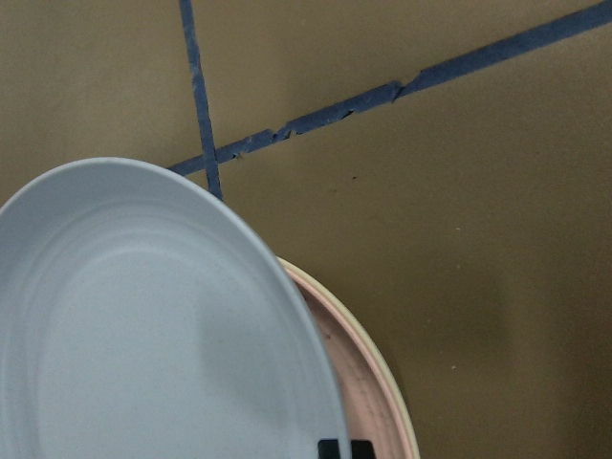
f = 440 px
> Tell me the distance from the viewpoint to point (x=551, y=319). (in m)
0.191 meters
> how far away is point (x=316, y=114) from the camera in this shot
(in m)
0.249 meters
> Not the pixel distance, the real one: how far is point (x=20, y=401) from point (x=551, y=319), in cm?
25.7 centimeters
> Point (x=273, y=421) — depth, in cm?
17.3 centimeters
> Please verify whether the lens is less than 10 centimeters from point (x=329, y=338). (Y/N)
N
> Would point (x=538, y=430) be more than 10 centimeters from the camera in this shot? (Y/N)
Y
